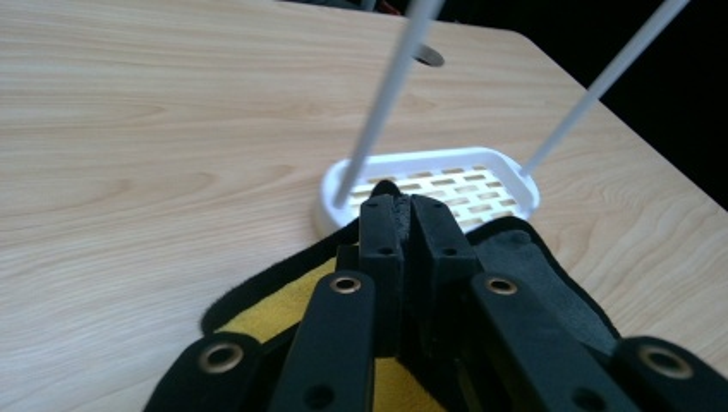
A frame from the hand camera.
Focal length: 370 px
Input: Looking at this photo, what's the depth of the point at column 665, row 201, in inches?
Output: Looks like 15.0 inches.
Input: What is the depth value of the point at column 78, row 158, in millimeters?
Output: Approximately 199 millimeters.
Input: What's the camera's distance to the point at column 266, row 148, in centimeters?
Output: Approximately 24.9 centimeters.
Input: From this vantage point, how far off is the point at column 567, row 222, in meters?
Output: I'd estimate 0.304 meters.
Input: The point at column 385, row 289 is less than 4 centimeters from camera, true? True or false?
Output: False.
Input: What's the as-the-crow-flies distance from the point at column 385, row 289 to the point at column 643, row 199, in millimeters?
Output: ~399 millimeters
